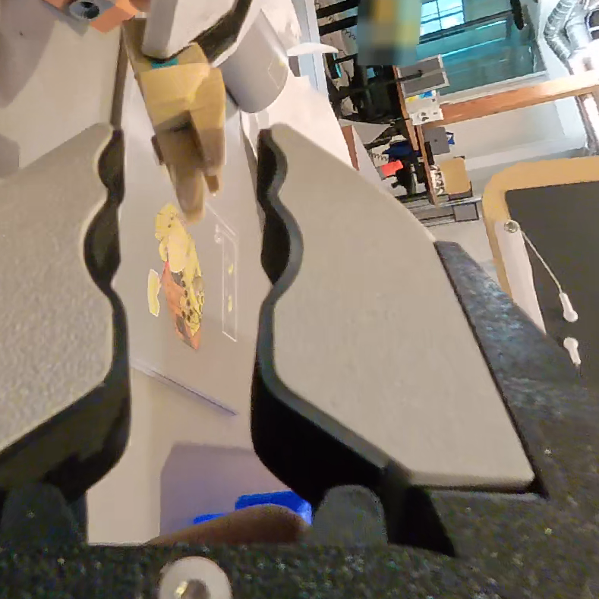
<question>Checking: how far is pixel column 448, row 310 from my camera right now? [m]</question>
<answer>0.089 m</answer>
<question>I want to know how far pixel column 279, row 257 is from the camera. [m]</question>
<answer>0.102 m</answer>
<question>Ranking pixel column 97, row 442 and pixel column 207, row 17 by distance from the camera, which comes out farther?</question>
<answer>Pixel column 207, row 17</answer>
